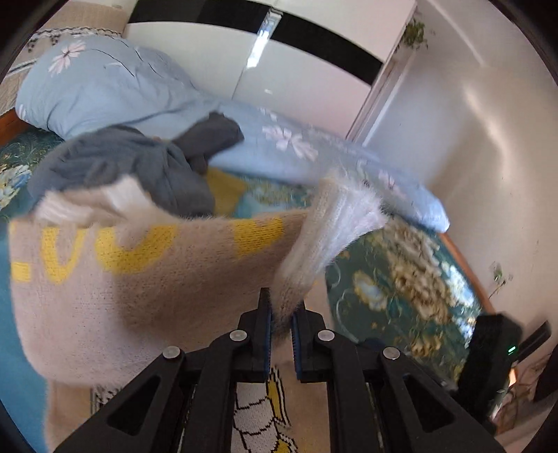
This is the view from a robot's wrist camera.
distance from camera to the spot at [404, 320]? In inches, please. Approx. 13.1 inches
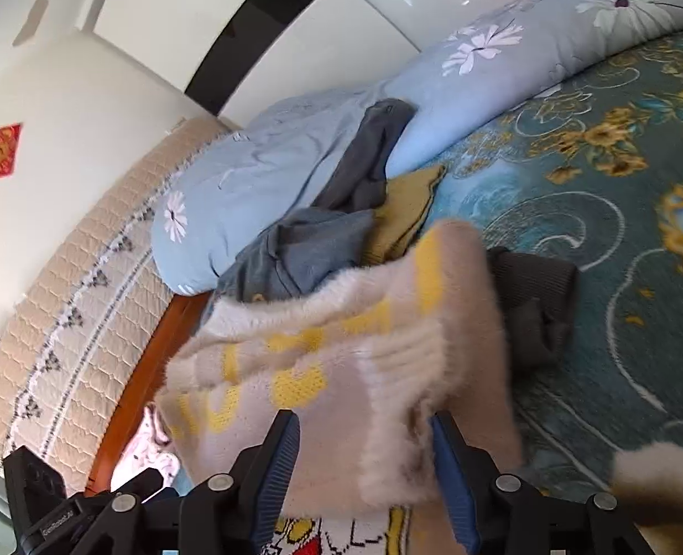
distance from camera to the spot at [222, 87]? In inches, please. Approx. 63.1 inches
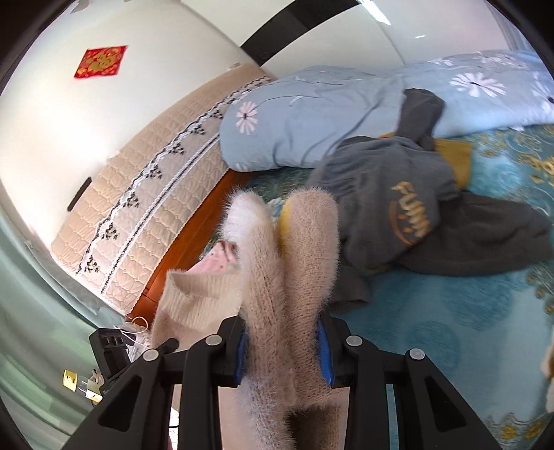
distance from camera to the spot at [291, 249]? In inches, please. Approx. 4.9 inches
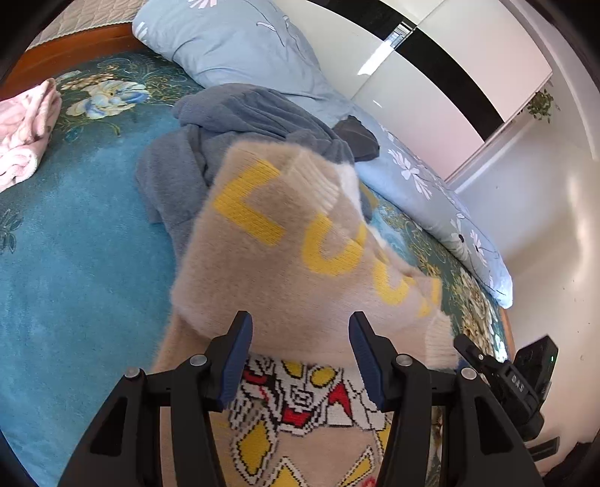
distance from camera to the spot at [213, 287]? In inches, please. Approx. 6.1 inches
